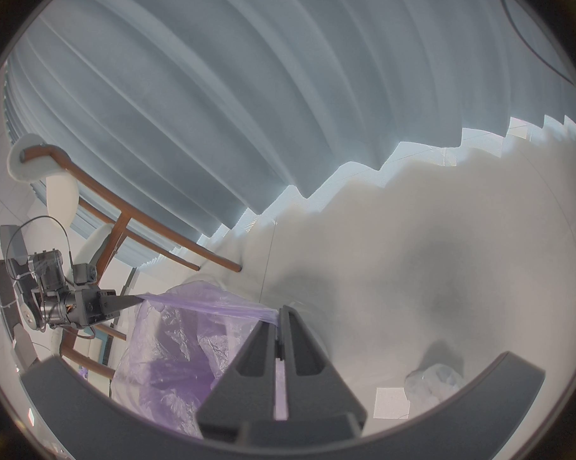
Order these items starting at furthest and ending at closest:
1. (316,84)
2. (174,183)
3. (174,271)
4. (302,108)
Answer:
1. (174,271)
2. (174,183)
3. (302,108)
4. (316,84)

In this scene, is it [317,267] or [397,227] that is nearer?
[397,227]

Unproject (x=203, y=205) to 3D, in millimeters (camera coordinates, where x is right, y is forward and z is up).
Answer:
(-312, 560, 91)

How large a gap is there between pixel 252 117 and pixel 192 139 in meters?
0.20

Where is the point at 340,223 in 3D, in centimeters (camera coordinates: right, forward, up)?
(12.7, 38.9, 1.7)

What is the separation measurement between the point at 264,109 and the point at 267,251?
1.262 ft

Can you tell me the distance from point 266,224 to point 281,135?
0.31 meters

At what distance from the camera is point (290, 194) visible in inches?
23.01

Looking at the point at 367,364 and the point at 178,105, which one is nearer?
the point at 367,364

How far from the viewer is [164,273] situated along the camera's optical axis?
1076 mm

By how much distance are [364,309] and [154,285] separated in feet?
5.30

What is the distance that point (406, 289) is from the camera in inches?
9.47

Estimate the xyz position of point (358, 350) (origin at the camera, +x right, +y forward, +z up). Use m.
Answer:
(0.123, 0.231, -0.210)

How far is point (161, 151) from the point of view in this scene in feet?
1.36

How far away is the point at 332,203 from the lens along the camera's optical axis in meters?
0.44

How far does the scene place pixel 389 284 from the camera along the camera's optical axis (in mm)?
263

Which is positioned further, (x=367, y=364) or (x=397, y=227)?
(x=397, y=227)

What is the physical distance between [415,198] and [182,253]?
3.878 ft

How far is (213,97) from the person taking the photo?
0.33 metres

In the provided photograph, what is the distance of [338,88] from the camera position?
25.6cm

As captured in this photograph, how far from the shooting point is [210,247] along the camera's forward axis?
0.77 meters

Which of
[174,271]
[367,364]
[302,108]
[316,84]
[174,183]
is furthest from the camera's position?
[174,271]

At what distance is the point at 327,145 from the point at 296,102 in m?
0.14
